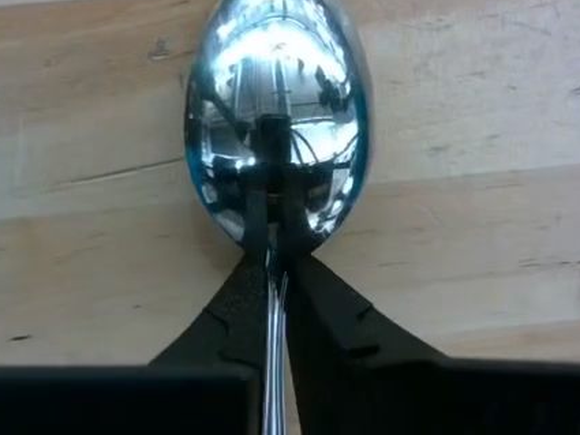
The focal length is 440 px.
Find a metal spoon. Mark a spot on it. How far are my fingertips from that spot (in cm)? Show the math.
Where the fingertips would meet: pixel (268, 271), depth ~ 11.0 cm
Metal spoon: pixel (280, 96), depth ~ 9.0 cm
Forward = object depth - fingertip depth = 9.0 - 11.0 = -2.0 cm
Right of the fingertips ~ 0.1 cm
Down from the fingertips ~ -3.9 cm
Total distance = sqrt(forward**2 + right**2 + down**2) = sqrt((-2.0)**2 + 0.1**2 + (-3.9)**2) = 4.4 cm
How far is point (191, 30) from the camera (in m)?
0.092
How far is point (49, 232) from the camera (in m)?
0.106
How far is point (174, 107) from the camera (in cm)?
9.7
